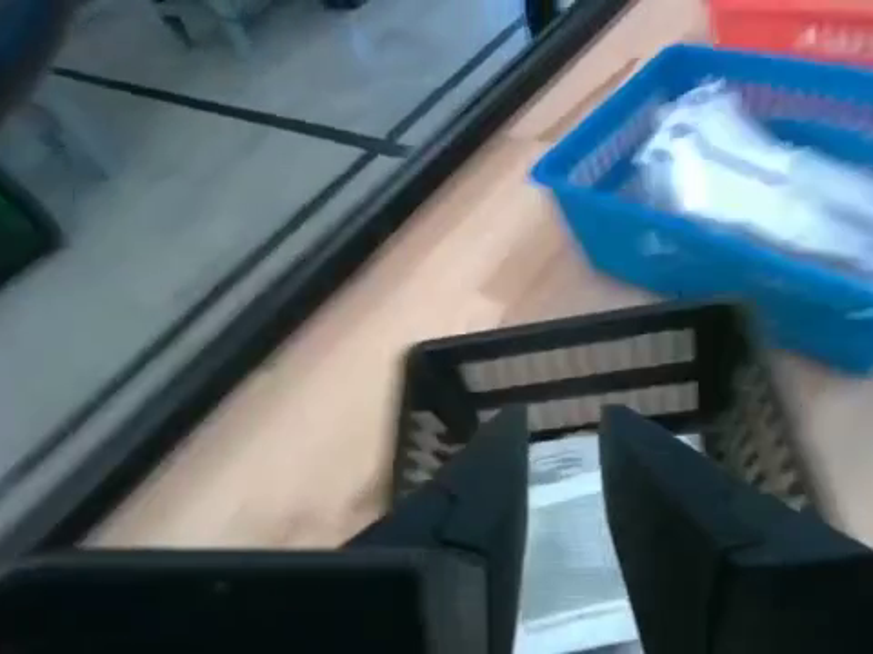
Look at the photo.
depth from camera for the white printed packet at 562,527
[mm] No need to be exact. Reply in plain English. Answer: It's roughly 188 millimetres from the lens.
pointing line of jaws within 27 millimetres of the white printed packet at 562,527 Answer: No.
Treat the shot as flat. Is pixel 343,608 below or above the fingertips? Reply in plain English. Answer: In the shot, pixel 343,608 is below the fingertips.
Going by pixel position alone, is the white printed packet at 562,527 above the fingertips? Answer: No.
